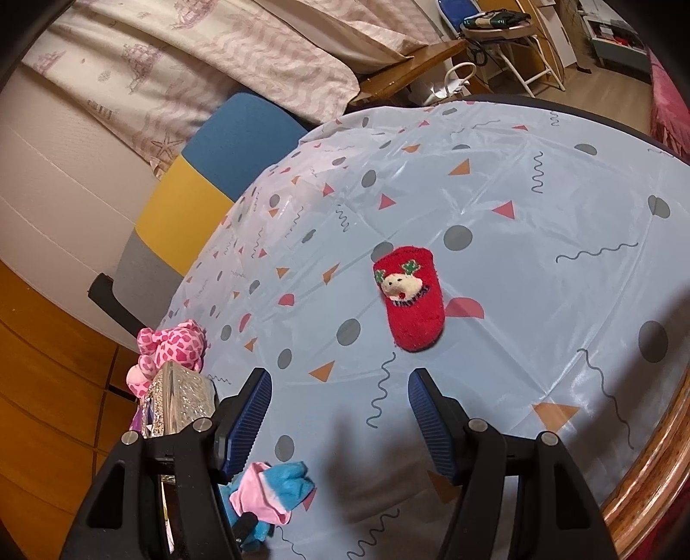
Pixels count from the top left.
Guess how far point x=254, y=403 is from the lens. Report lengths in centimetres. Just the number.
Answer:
9
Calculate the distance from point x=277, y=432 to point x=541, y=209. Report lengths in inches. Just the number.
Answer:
14
